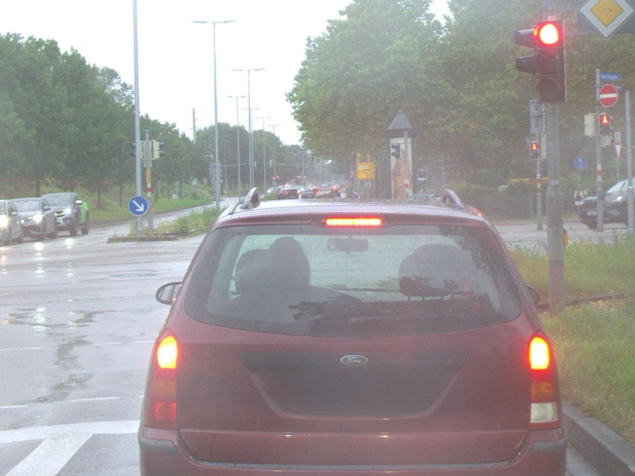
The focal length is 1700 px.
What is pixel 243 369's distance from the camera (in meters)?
6.11

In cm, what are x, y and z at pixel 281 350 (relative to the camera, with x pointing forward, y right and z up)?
(610, -13, -40)

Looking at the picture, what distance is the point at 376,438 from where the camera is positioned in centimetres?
606

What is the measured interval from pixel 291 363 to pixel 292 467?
369mm

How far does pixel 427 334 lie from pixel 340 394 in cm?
38

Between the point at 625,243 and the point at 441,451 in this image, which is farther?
the point at 625,243

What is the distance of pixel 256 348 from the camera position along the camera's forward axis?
612 centimetres

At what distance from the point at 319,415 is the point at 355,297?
440 millimetres

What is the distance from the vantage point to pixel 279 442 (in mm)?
6067

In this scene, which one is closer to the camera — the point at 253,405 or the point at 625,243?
the point at 253,405

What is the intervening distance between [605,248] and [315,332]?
18439 millimetres

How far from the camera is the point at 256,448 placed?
6.12 meters

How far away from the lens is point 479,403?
20.0 ft

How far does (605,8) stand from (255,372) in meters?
11.2

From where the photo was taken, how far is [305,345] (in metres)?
6.11

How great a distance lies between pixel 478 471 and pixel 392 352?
1.73ft

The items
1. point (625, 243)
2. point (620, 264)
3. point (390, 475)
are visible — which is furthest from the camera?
point (625, 243)

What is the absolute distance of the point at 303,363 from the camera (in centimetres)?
610

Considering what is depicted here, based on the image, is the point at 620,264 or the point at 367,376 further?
the point at 620,264

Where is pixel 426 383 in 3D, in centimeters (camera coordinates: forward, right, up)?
(608, 39, -52)

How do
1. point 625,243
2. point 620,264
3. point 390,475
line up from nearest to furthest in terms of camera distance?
1. point 390,475
2. point 620,264
3. point 625,243

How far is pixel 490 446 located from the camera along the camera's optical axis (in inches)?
240

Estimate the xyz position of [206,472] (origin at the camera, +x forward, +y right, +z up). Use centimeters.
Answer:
(609, -40, -83)
